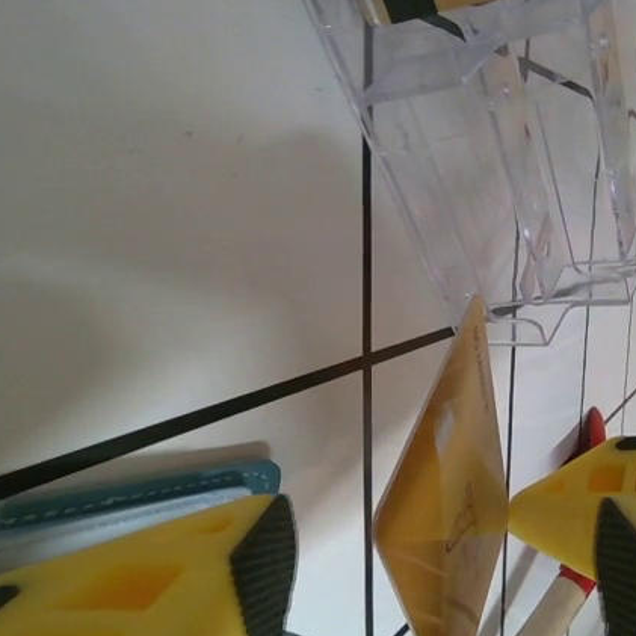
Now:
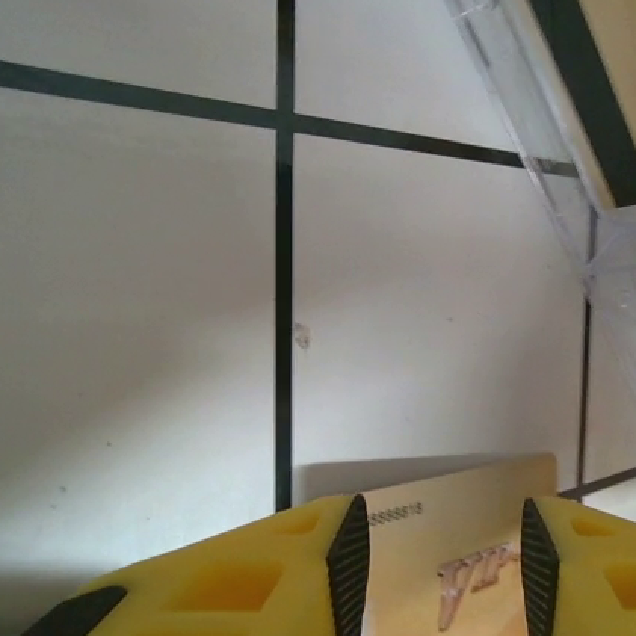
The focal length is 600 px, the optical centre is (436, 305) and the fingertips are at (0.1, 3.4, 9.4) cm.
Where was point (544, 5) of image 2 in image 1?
out of view
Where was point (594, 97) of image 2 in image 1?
out of view
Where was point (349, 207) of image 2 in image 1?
out of view
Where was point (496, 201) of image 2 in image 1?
out of view
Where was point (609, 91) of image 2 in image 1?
out of view
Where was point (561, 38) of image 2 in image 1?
out of view
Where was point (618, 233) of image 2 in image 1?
[395, 55]
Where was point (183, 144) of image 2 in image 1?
out of view
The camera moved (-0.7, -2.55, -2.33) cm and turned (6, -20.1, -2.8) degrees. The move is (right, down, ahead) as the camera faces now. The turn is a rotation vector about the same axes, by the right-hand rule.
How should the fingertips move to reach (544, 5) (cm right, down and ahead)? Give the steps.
Same point in image 1: out of view, so can't triangulate
Depth ≈ 14.5 cm
Right of the camera = (x - centre x) × depth / focal length = (544 - 436) × 14.5 / 600 = 2.6 cm
Down from the camera = (y - centre y) × depth / focal length = (5 - 305) × 14.5 / 600 = -7.2 cm
Offset = (right, down, depth) - fingertips = (2.6, -7.2, 14.5) - (0.1, 3.4, 9.4) = (2.5, -10.6, 5.1) cm
Is that point where the fingertips would close? no
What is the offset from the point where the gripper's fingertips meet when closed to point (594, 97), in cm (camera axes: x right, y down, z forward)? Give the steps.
Same point in image 1: out of view, so can't triangulate
Depth ≈ 15.3 cm
Right of the camera = (x - centre x) × depth / focal length = (594 - 436) × 15.3 / 600 = 4.0 cm
Down from the camera = (y - centre y) × depth / focal length = (97 - 305) × 15.3 / 600 = -5.3 cm
Offset = (right, down, depth) - fingertips = (4.0, -5.3, 15.3) - (0.1, 3.4, 9.4) = (3.9, -8.7, 5.9) cm
Is that point where the fingertips would close? no
